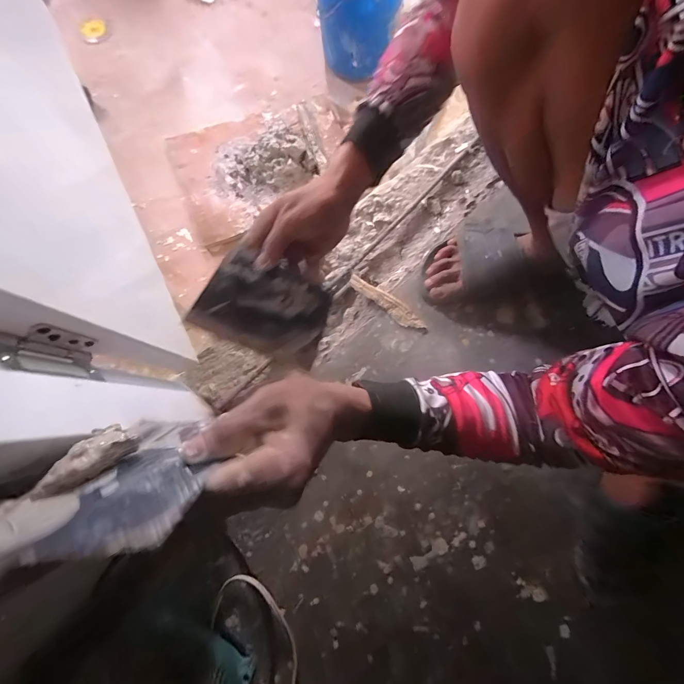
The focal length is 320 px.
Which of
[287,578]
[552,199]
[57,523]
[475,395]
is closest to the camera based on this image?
[57,523]

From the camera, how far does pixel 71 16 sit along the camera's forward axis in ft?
3.30

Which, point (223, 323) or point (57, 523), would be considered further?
point (223, 323)

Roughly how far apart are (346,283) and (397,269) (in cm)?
9.6

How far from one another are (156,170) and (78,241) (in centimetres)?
31.6

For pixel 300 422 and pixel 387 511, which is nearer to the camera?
pixel 300 422

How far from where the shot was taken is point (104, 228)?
0.80 metres

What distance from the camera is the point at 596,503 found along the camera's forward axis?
1.586ft

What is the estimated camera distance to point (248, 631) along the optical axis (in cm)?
45.7

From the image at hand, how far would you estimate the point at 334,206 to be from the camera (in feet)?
1.09

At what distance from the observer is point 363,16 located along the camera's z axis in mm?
803

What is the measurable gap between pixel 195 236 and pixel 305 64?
76.1 cm

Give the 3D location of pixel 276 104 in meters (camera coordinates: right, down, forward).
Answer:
(-0.198, -0.720, 0.980)

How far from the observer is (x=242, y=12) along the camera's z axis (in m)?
1.05

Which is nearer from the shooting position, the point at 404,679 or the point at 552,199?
the point at 552,199

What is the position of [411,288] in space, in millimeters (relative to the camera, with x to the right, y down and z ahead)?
(118, -91, 547)

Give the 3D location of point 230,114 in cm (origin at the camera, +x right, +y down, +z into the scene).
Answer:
(-34.6, -70.9, 100.4)

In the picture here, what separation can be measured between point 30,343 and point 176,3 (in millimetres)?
1368

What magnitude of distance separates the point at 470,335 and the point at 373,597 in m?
0.42

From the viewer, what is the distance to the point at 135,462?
0.21m

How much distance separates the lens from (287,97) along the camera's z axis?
96.4cm

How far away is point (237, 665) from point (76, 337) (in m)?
0.46

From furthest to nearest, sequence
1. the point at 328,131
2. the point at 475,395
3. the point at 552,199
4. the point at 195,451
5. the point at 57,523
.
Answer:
the point at 328,131
the point at 552,199
the point at 475,395
the point at 195,451
the point at 57,523
